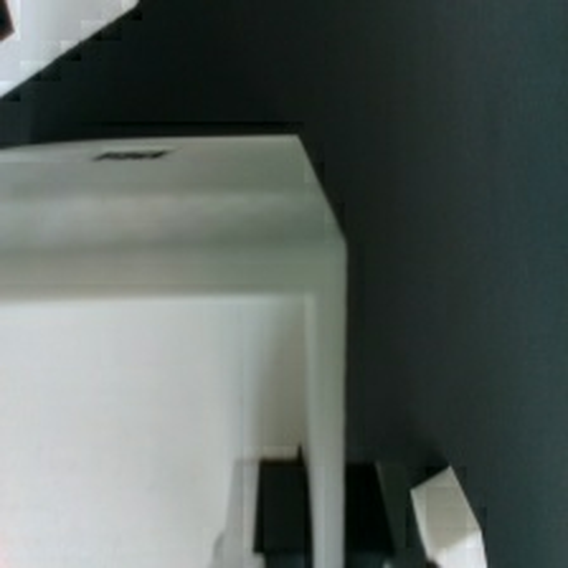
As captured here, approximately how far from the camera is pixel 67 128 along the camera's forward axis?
0.17m

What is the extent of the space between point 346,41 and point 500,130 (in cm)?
7.2

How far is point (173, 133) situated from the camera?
170 mm

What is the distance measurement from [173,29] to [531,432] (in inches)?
7.68

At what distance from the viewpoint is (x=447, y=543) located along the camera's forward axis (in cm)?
17.5

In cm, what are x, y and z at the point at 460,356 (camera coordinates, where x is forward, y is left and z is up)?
(18.9, -8.1, -2.0)

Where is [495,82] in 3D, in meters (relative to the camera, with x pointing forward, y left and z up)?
(0.173, -0.089, 0.048)

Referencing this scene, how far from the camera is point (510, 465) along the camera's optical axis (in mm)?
197

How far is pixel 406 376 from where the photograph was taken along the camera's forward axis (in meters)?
0.19

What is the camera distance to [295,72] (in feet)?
0.55

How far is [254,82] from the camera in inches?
6.65

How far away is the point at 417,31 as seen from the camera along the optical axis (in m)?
0.17

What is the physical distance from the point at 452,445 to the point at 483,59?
10.1cm

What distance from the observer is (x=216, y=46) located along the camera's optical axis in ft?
0.55

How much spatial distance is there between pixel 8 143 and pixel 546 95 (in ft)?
0.75

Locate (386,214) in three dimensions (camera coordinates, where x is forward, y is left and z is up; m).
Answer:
(0.178, -0.044, 0.016)

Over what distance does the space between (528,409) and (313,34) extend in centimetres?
14.3
